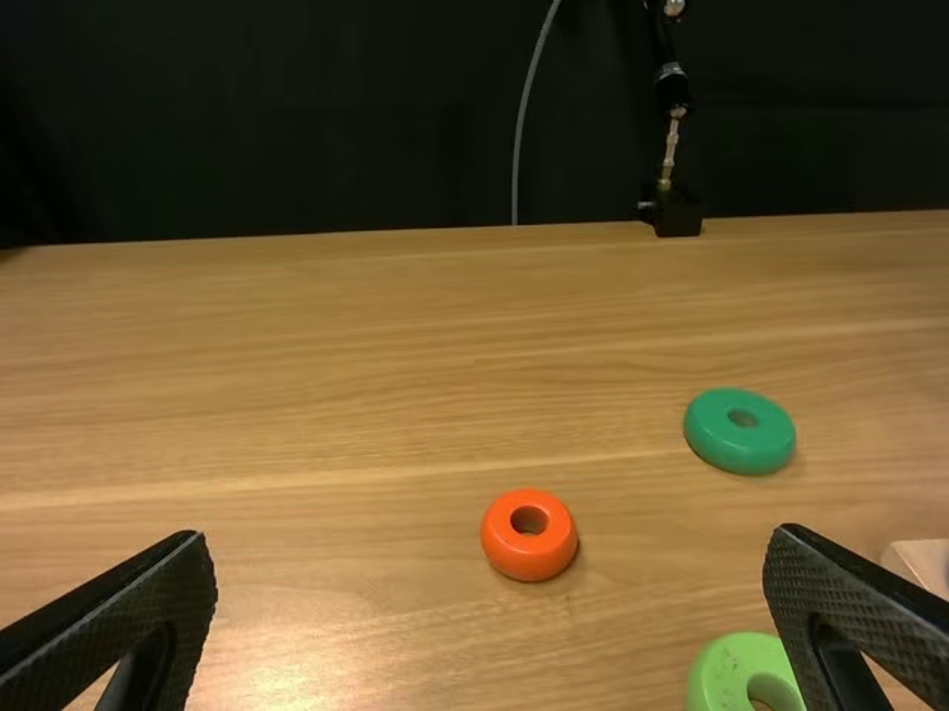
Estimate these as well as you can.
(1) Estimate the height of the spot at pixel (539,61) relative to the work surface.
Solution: 145mm
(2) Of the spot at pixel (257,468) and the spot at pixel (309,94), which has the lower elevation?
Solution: the spot at pixel (257,468)
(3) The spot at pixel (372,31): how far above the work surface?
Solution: 174mm
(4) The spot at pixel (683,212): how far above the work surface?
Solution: 24mm
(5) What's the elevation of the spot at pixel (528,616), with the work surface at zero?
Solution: 0mm
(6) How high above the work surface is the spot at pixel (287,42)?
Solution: 165mm
